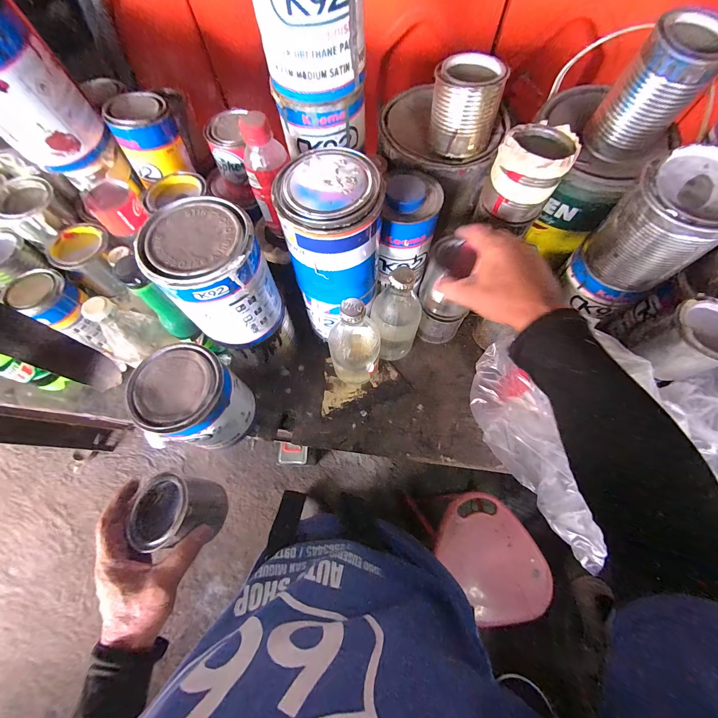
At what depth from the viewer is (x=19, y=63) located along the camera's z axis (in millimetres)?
298

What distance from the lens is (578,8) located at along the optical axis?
23.07 inches

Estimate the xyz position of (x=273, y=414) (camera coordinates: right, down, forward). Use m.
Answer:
(-0.127, 0.083, 0.466)

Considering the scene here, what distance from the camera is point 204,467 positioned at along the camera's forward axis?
128.0 centimetres

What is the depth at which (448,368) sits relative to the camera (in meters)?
0.486

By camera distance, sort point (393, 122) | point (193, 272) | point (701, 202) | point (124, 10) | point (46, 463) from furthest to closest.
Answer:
point (46, 463) → point (124, 10) → point (393, 122) → point (701, 202) → point (193, 272)

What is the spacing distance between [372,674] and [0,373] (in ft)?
1.776

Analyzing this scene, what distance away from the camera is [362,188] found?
281 millimetres

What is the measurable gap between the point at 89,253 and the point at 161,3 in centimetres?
59.2

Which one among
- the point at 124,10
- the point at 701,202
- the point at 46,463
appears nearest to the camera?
the point at 701,202

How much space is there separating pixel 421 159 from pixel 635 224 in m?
0.235

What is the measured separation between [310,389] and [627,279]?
0.430m

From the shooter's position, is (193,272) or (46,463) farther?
(46,463)

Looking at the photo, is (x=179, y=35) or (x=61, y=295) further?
(x=179, y=35)

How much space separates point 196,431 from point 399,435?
0.854ft

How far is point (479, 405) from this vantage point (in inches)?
15.29

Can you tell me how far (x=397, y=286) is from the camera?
349mm

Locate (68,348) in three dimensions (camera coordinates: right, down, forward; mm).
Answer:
(-116, -4, 125)

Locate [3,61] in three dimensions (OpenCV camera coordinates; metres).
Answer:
(-0.331, -0.277, 0.290)

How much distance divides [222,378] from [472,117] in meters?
0.405

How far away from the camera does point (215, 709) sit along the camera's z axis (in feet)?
0.592

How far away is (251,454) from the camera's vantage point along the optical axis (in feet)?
4.313

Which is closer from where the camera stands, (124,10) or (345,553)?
(345,553)
